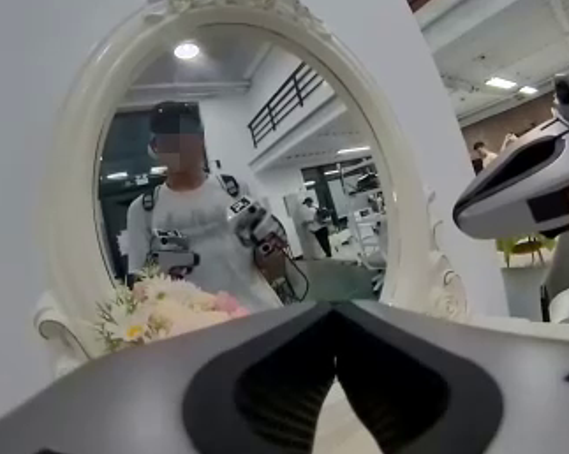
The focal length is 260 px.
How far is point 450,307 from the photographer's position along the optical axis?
452 millimetres

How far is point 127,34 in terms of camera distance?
0.798ft

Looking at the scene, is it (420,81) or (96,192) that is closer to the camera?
(96,192)

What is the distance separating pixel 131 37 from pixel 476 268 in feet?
2.578

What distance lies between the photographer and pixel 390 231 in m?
0.468

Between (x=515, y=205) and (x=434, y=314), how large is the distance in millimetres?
396

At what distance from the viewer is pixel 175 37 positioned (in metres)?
0.283

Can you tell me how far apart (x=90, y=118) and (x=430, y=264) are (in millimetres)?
551

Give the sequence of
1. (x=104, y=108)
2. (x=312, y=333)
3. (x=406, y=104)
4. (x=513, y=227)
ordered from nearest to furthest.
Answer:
1. (x=312, y=333)
2. (x=513, y=227)
3. (x=104, y=108)
4. (x=406, y=104)

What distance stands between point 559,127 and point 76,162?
1.398 feet

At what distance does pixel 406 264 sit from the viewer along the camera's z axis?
1.442 ft

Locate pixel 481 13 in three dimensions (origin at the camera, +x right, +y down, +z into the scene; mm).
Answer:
(1551, -1644, 1310)

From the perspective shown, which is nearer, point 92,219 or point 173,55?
point 92,219

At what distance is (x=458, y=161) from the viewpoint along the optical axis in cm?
58.7

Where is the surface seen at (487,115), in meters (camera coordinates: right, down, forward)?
(3.411, -1.772, 3.427)

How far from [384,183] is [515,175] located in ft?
1.047

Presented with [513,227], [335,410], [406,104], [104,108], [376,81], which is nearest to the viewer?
[513,227]

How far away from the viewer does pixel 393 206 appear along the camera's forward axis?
461 mm

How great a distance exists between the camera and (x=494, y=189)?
0.135 m

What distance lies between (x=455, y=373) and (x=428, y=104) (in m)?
0.669

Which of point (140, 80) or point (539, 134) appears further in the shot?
point (140, 80)

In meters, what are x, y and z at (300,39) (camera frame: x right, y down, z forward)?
(0.020, -0.310, 0.371)

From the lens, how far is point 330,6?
1.338 feet
